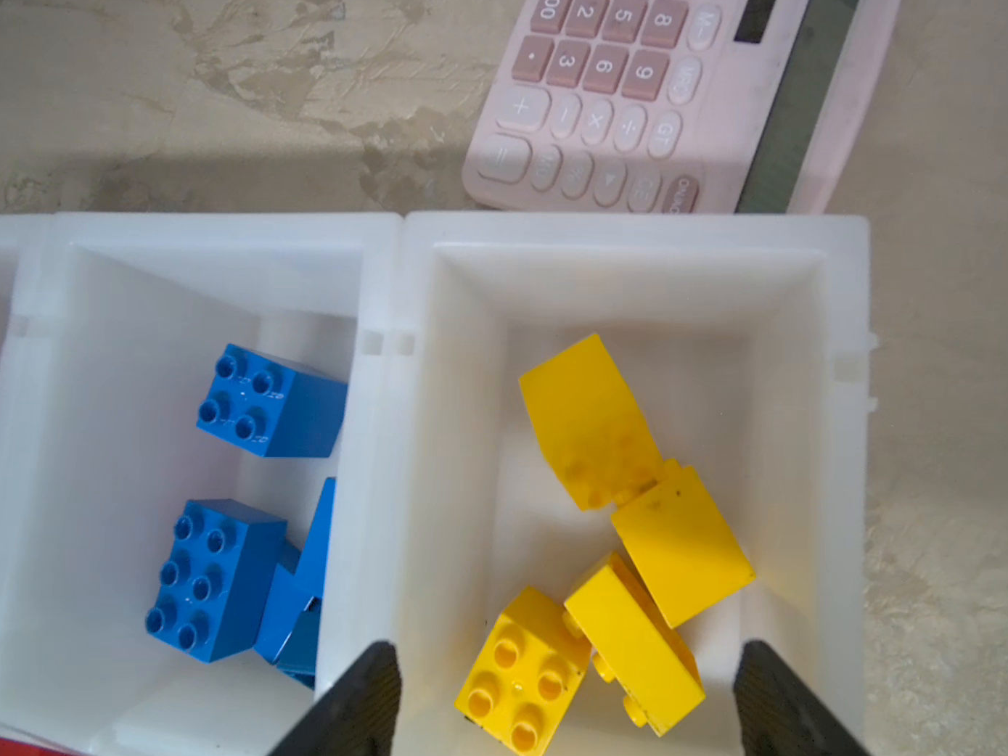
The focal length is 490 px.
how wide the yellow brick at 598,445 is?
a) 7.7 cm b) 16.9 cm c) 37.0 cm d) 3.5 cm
d)

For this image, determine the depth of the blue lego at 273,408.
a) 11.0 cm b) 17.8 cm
b)

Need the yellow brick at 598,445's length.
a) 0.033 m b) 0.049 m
b)

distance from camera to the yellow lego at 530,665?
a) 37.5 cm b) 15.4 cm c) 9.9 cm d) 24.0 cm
b)

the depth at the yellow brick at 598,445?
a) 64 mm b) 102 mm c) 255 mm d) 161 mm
d)

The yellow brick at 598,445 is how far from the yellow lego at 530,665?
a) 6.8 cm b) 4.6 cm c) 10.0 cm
a)

